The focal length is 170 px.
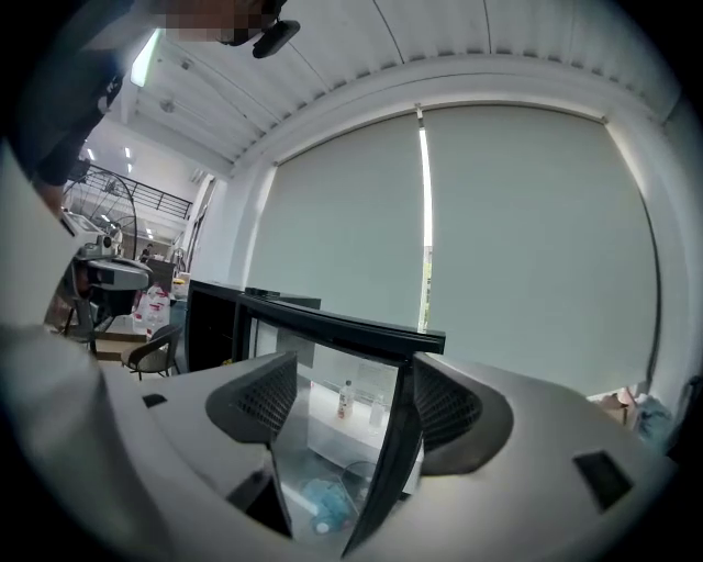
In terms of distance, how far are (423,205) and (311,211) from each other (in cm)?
92.5

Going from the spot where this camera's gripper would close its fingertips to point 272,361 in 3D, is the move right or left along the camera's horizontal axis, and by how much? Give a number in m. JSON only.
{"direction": "left", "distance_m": 0.035}

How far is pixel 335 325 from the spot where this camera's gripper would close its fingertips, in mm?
95

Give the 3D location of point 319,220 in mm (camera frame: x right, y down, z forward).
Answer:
(-297, -435, 1314)

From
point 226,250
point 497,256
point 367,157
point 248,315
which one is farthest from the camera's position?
point 226,250

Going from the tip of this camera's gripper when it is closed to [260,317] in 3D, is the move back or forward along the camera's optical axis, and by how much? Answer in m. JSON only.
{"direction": "forward", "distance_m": 0.195}

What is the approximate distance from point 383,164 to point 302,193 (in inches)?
32.46

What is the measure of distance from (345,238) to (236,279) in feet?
4.483

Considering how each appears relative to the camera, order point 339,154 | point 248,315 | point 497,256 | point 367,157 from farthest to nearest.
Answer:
1. point 339,154
2. point 367,157
3. point 497,256
4. point 248,315

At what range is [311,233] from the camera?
1330mm

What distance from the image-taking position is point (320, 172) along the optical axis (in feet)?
4.712

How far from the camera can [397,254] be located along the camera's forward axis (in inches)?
37.71

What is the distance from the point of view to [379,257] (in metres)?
1.006

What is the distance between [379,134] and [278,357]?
66.21 inches

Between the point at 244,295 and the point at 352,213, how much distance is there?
998 mm

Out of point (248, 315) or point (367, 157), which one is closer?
point (248, 315)

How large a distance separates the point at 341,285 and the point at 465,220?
0.851 m

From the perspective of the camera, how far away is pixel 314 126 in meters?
1.411

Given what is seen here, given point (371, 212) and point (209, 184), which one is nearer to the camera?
point (371, 212)

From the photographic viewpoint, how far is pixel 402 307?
890mm

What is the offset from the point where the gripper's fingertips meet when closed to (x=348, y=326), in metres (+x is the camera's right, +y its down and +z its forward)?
(-0.001, 0.010, 0.084)

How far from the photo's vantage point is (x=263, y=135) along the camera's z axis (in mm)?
1761

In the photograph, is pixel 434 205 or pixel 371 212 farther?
pixel 371 212

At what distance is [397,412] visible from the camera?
6.52 inches

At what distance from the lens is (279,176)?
1824 mm

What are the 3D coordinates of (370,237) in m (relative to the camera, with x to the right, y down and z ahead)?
(0.099, -0.230, 1.059)

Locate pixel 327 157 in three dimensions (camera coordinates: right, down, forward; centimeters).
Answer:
(-27.0, -113.6, 143.4)
